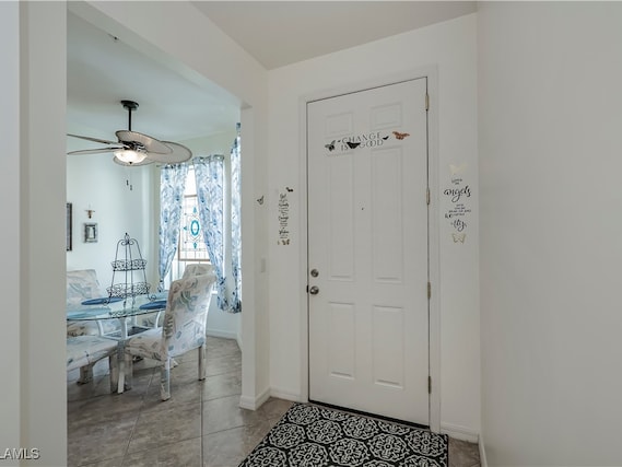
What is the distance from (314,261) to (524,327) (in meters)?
1.65

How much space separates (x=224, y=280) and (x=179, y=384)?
5.01ft

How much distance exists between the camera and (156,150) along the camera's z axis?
8.47 feet

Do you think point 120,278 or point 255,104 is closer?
point 255,104

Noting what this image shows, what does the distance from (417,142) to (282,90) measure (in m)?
1.23

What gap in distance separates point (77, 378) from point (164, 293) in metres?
1.10

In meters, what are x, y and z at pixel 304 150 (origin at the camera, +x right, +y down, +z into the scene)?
(-0.05, -0.68, 2.38)

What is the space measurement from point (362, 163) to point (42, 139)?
179 cm

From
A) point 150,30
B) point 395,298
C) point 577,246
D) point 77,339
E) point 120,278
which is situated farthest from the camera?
point 120,278

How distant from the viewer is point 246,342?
7.79 feet

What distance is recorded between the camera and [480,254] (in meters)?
1.81

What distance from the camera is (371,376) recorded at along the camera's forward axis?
2.18m

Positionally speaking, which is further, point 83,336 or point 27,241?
point 83,336

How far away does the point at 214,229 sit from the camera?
13.7 feet

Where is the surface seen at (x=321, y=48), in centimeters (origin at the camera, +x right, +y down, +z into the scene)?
(9, -143, 226)

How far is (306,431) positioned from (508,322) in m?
1.62

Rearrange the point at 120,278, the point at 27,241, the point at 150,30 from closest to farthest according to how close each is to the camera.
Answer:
the point at 27,241 < the point at 150,30 < the point at 120,278

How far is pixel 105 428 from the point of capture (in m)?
2.15

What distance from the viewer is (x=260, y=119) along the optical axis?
2.44 m

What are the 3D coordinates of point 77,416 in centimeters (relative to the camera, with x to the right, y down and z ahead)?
(-182, 142, 230)

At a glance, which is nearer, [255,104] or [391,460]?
[391,460]

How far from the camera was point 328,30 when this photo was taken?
2.05 metres

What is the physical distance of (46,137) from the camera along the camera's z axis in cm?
114
